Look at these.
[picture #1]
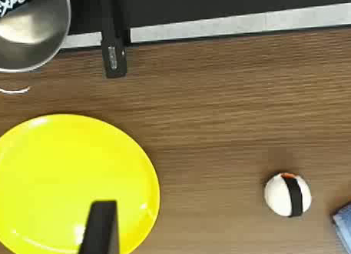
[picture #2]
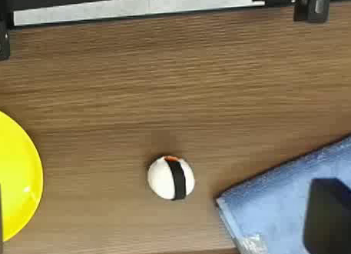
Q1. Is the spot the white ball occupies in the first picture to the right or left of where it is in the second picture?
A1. Right.

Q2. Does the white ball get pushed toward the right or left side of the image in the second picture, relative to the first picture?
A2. Left.

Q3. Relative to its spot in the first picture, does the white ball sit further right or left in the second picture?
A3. Left.

